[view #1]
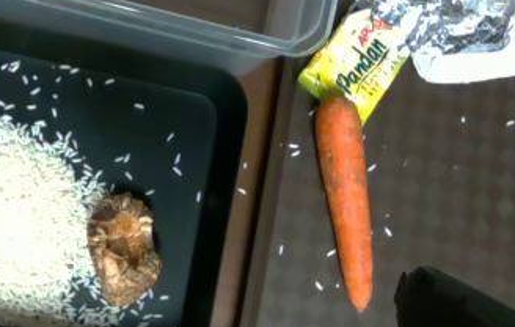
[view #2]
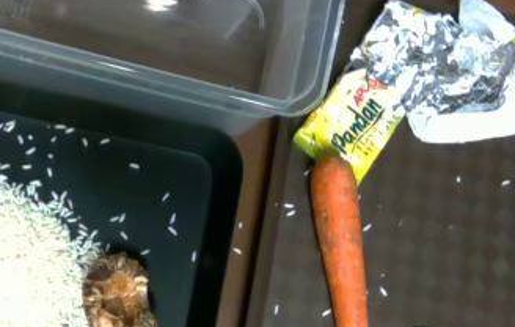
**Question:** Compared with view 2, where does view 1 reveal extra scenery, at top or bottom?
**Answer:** bottom

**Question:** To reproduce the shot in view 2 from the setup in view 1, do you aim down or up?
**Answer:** up

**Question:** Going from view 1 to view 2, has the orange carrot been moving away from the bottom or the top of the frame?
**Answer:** the top

